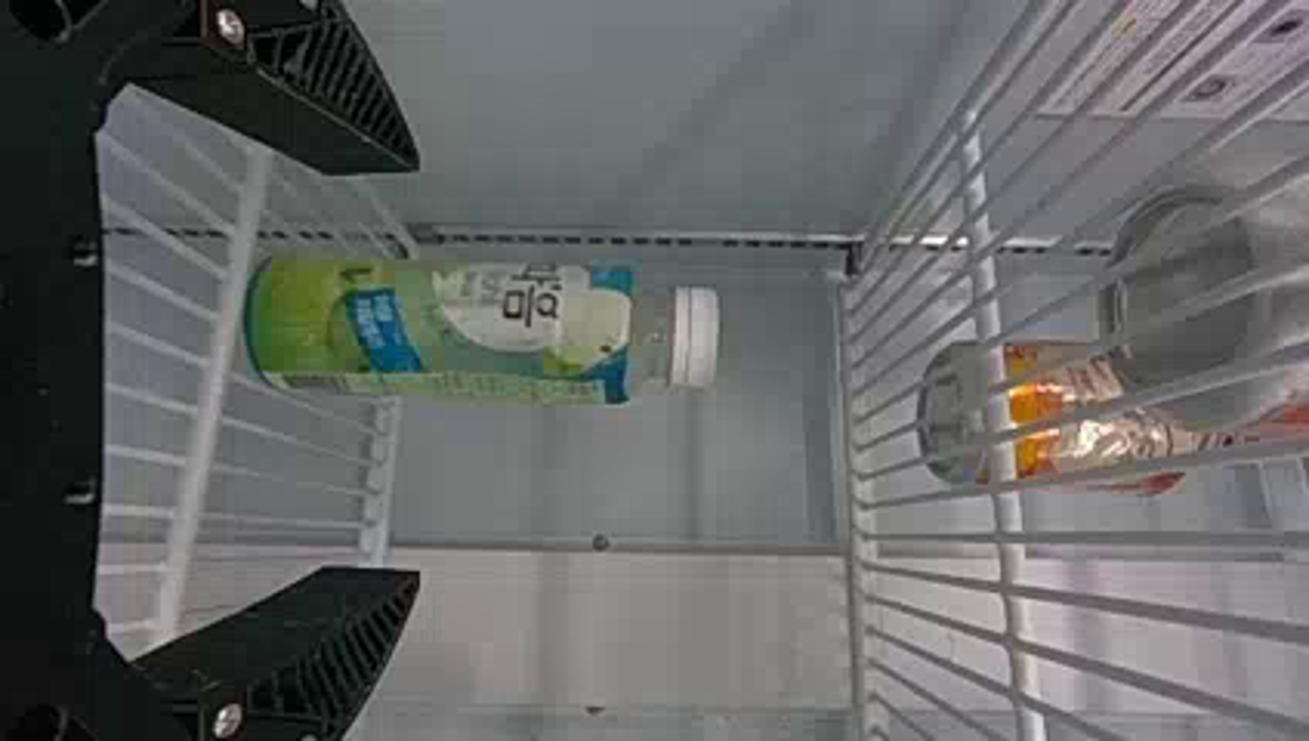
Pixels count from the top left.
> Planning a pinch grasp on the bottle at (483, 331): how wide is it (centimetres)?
5.2 cm
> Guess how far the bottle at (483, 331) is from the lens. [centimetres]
24.4 cm
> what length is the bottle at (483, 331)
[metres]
0.174 m
